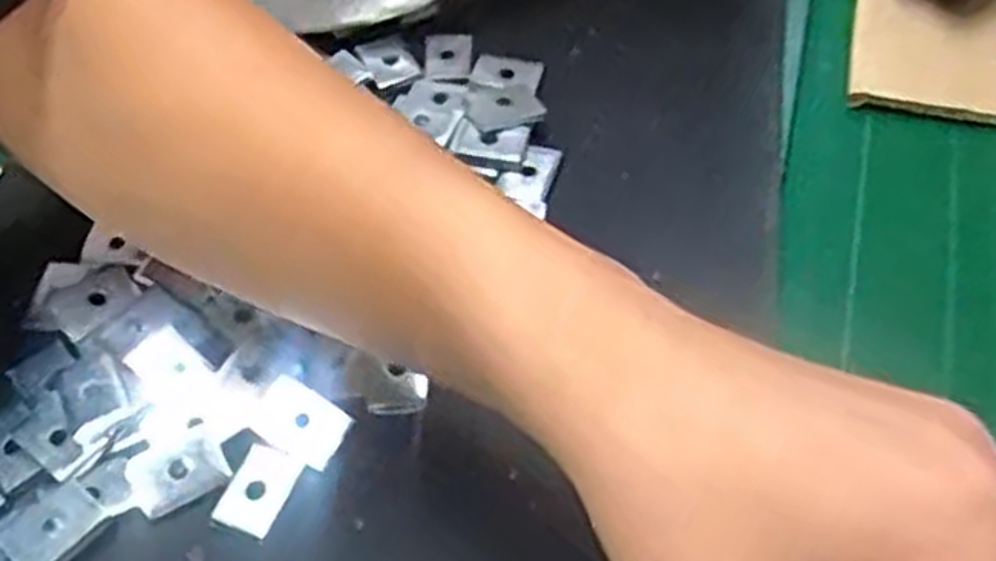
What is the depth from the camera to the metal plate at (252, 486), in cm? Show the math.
Edge pixels: (281, 451), (235, 529)
Actual size parallel to the image plane ≈ 2.8 cm
Size in pixels = √((281 − 235)² + (529 − 451)²) = 91 px
Focal length ≈ 1030 px
Distance from the camera = focal length × actual size ÷ size in pixels = 1030 × 2.8 ÷ 91 = 31.7 cm
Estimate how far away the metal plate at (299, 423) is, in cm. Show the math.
Edge pixels: (260, 397), (338, 447)
Actual size parallel to the image plane ≈ 3.0 cm
Size in pixels = √((338 − 260)² + (447 − 397)²) = 93 px
Distance from the camera = focal length × actual size ÷ size in pixels = 1030 × 3.0 ÷ 93 = 33.2 cm
